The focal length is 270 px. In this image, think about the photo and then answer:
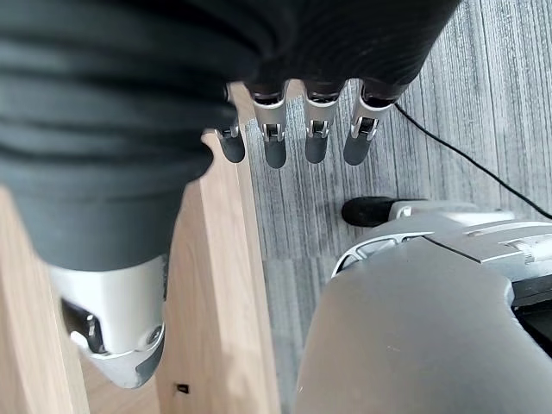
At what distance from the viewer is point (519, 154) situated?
0.501 meters

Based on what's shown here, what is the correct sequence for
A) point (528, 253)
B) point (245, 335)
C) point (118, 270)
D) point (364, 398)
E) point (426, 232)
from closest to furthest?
point (118, 270) < point (364, 398) < point (528, 253) < point (426, 232) < point (245, 335)

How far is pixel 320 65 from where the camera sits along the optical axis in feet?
0.251

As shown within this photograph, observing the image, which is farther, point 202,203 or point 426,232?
point 202,203

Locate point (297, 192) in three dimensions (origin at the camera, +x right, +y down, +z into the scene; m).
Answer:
(0.084, -0.066, 0.650)

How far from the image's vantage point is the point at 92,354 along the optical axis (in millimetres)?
74

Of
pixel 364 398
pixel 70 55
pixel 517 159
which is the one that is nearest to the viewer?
pixel 70 55

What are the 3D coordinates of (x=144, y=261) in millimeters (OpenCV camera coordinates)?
(-29, 10, 66)

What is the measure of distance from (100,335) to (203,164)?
51 mm

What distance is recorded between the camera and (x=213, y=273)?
0.679 meters

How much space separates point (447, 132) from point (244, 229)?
1.513 feet

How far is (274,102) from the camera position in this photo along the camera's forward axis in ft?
0.458

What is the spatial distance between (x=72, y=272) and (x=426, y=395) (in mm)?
104

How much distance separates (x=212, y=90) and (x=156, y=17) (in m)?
0.016

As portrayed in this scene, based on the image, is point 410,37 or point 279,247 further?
point 279,247

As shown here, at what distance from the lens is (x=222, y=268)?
66.9cm

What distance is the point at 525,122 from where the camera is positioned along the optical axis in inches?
19.47

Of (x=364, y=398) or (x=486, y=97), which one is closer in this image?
(x=364, y=398)

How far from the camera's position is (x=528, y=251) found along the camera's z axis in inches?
5.53

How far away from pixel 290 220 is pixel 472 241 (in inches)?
20.12

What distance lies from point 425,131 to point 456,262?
512 mm

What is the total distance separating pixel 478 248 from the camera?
0.147 meters

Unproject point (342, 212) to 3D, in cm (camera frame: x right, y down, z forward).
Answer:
(18.0, -1.7, 61.5)
